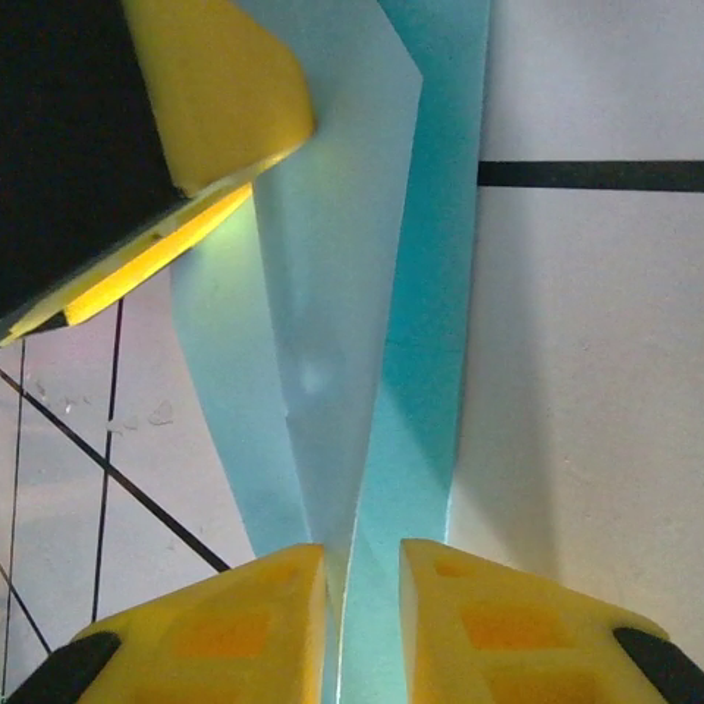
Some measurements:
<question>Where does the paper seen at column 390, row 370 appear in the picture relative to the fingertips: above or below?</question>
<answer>The paper seen at column 390, row 370 appears above the fingertips in the picture.</answer>
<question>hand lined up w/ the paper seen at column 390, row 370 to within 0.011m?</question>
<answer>No</answer>
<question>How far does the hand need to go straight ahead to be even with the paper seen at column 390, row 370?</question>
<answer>The remaining forward travel before the fingers are even with the paper seen at column 390, row 370 is 2.6cm.</answer>
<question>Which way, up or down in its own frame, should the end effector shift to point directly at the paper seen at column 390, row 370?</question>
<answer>In gripper coordinates, the vertical direction toward the paper seen at column 390, row 370 is up.</answer>
